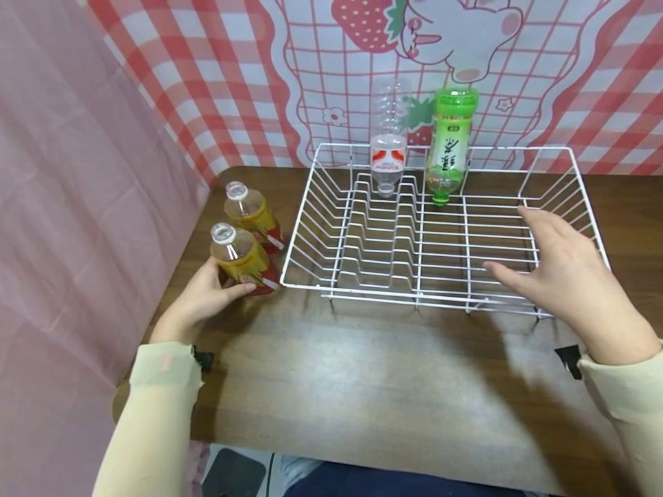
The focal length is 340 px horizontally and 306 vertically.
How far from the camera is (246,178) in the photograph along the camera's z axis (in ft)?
2.58

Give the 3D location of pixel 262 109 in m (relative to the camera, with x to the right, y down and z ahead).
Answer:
(-0.128, -0.287, 0.633)

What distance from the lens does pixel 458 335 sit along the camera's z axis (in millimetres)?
520

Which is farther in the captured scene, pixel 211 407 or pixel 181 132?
pixel 181 132

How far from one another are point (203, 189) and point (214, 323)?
0.33 m

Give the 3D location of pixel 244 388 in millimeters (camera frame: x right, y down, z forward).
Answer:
(-131, 235, 517)

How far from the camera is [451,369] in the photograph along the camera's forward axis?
49.4 cm

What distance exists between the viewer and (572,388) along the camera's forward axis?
0.46 m

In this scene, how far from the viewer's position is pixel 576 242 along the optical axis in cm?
32.8

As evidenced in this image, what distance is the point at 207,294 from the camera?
47.7 centimetres

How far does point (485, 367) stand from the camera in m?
0.49

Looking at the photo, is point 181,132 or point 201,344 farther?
point 181,132

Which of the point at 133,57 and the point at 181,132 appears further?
the point at 181,132

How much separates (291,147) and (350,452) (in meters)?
0.61

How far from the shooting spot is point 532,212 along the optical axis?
37.6cm

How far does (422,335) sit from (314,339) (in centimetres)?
17.3

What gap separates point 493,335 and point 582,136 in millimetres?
432

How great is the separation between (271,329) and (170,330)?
0.16m

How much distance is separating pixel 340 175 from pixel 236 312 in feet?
1.23

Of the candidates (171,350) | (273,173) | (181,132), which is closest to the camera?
(171,350)

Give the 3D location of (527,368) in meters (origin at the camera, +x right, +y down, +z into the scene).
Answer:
(0.289, 0.196, 0.482)

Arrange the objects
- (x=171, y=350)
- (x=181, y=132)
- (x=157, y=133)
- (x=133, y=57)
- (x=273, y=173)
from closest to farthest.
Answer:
(x=171, y=350) < (x=133, y=57) < (x=157, y=133) < (x=181, y=132) < (x=273, y=173)

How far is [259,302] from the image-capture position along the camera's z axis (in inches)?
23.65
